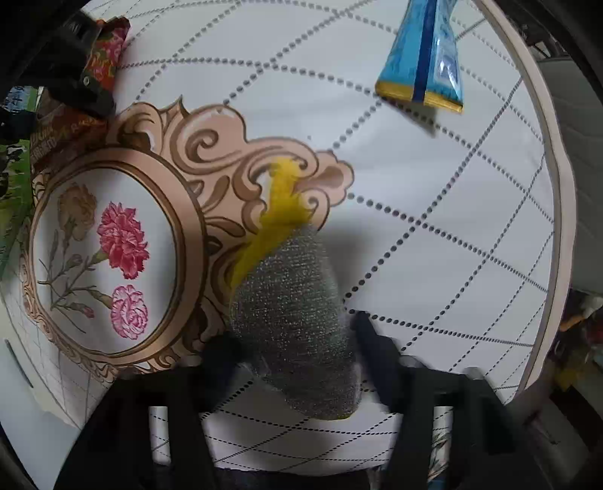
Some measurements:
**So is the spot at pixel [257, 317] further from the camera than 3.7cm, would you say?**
yes

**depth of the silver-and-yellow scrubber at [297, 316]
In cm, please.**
Estimated at 9.0cm.

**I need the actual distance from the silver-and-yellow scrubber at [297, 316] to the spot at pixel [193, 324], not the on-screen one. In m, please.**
Close to 0.085m.

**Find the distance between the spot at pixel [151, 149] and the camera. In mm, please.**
108mm.

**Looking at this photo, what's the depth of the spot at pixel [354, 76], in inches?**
Roughly 3.8in.

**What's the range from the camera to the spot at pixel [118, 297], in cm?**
Close to 13.4cm.

